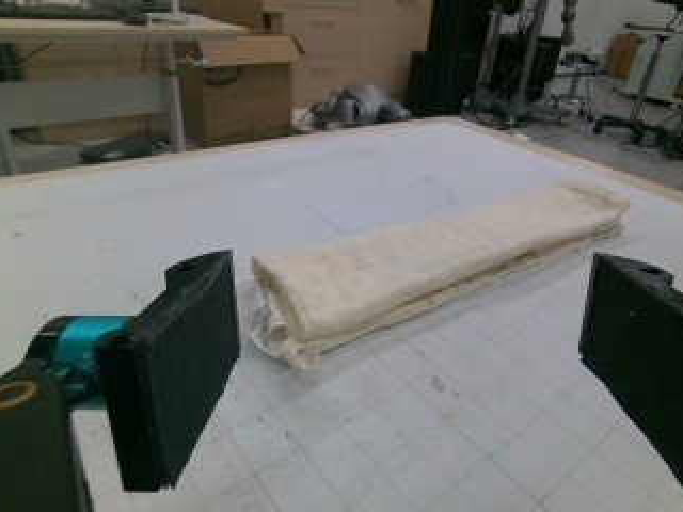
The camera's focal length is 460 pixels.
dist the surface at column 348, row 146 to the surface at column 380, row 257 (metres) ... 0.27
estimated depth of the surface at column 114, row 474 (metres) ... 0.17
the surface at column 579, row 107 camera distance (metres) ... 3.77
depth reading for the surface at column 380, row 257 (metres) ... 0.28
measured depth of the surface at column 647, row 22 (metres) ... 3.85
the surface at column 131, row 109 range from camera (metres) ... 1.81
